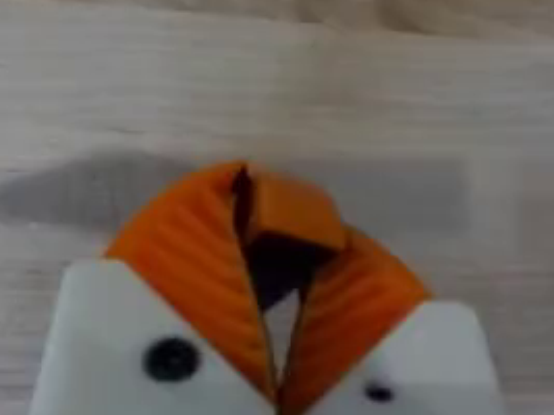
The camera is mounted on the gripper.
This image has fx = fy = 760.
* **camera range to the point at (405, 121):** 11.3 in
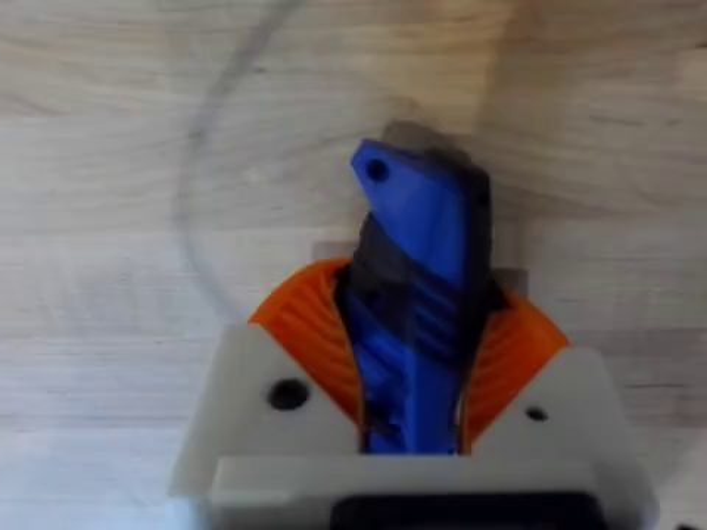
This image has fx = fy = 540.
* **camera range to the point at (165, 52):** 7.6 in
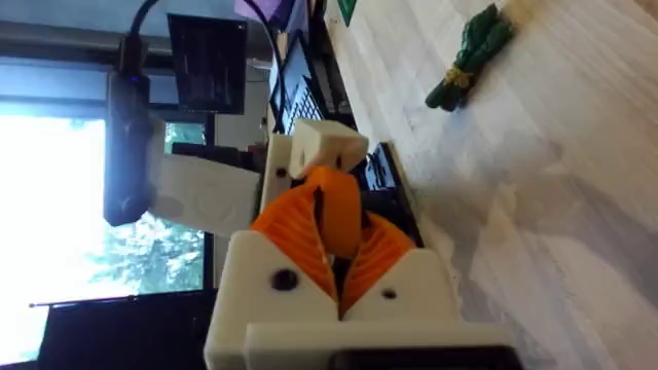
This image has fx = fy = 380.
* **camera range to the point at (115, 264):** 117.4 in
